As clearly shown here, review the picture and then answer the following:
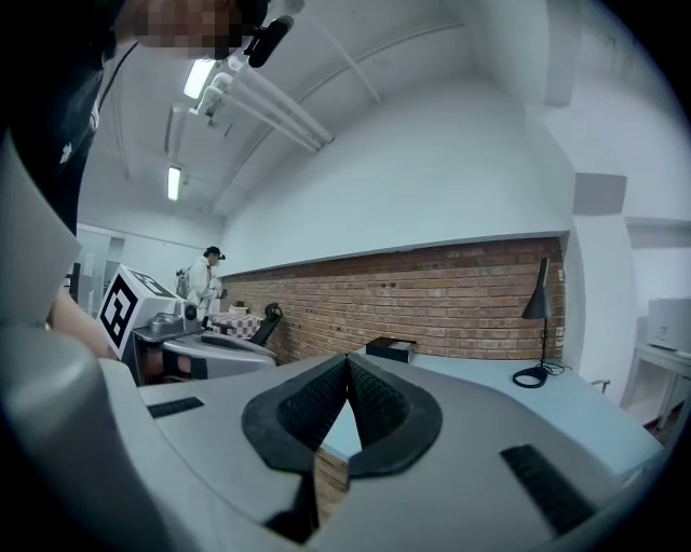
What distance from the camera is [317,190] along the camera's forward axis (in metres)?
1.513

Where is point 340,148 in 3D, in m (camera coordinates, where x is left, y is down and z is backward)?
(0.079, -1.291, -1.420)

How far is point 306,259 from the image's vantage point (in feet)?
4.787

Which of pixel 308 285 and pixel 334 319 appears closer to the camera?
pixel 334 319

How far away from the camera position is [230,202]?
3123 mm

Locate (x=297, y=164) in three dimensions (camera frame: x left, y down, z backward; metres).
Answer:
(0.671, -1.455, -1.861)

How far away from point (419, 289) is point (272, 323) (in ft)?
4.183

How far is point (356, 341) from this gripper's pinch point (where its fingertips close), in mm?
1189

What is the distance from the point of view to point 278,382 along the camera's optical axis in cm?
6.5

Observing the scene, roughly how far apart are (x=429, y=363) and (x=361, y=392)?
0.905 m

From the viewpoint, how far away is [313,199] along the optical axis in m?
1.527

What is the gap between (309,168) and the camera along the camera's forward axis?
1.674 meters

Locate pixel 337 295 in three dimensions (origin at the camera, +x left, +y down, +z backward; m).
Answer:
(0.092, 0.182, -1.363)

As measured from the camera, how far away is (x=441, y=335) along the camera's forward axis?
2.858 feet

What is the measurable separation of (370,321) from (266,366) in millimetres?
1103

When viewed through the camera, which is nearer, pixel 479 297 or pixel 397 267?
pixel 479 297

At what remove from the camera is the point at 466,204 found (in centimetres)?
75.1

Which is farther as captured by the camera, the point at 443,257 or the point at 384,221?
the point at 384,221

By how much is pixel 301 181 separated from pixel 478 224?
1.796 metres

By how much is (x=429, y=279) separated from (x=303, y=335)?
4.128ft

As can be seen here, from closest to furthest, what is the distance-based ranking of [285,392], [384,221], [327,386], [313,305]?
[285,392] < [327,386] < [384,221] < [313,305]

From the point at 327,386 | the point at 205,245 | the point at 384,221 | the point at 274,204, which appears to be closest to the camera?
the point at 327,386

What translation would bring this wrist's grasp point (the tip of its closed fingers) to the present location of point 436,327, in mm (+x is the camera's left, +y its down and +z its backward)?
(-544, 269, -789)

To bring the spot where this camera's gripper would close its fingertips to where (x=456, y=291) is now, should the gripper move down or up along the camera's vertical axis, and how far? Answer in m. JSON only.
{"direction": "down", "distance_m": 0.049}

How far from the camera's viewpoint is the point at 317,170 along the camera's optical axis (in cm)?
156.5

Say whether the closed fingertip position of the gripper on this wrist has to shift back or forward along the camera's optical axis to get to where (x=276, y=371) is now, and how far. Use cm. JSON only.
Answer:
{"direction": "back", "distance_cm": 2.9}

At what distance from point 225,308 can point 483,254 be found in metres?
4.517
